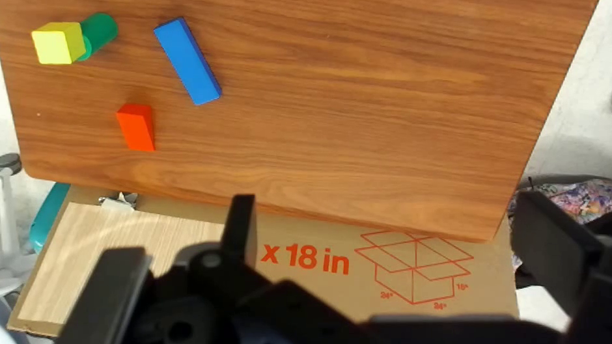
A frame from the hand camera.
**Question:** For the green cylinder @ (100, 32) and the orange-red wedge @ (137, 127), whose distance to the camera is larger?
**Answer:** The orange-red wedge is farther.

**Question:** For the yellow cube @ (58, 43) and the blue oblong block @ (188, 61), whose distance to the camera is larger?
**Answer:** The blue oblong block is farther.

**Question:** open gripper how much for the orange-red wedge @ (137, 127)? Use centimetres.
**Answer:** Probably around 3.8 cm.

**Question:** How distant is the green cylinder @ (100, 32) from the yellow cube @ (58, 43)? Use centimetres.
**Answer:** It's about 5.4 cm.

